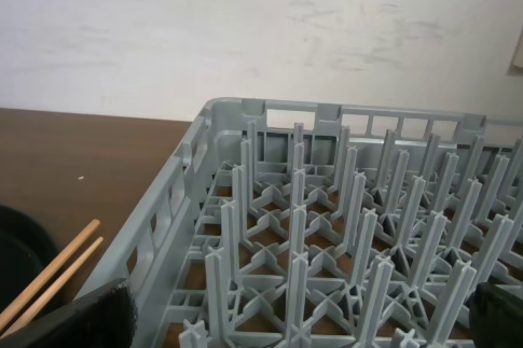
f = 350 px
Is the grey plastic lattice rack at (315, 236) less than 60 cm from the gripper's fingertips?
(A) No (B) Yes
(B) Yes
